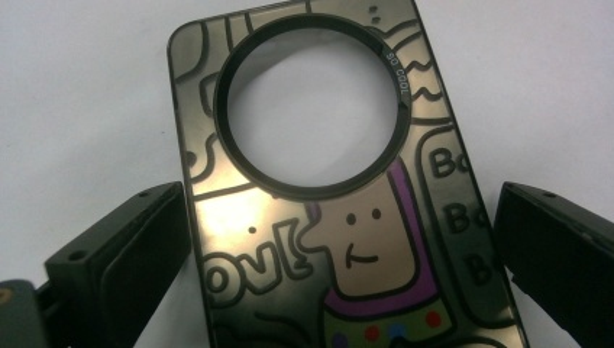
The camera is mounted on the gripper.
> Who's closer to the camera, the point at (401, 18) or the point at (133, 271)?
The point at (133, 271).
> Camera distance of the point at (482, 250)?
7.6cm.
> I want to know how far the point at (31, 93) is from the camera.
10.5cm.
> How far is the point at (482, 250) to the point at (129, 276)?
8.0cm.
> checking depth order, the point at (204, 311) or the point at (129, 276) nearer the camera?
The point at (129, 276).
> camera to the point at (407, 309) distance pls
8.1cm.
